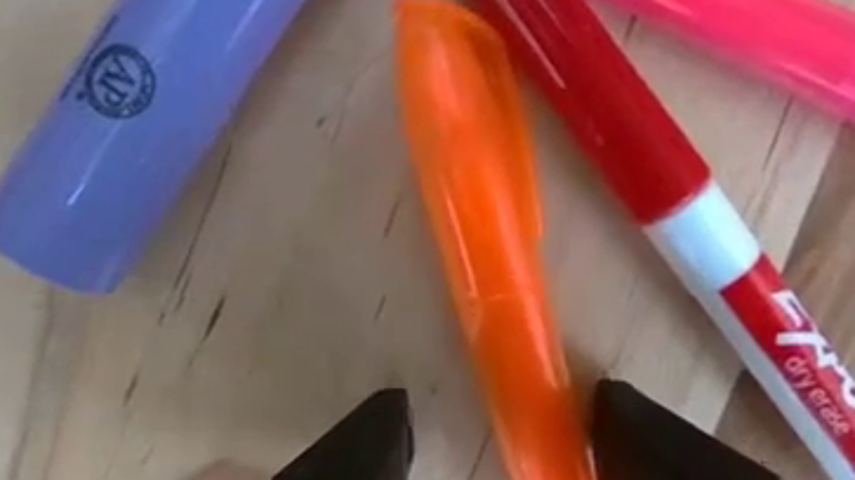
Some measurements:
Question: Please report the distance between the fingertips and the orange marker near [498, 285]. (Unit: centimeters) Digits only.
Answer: 2.5

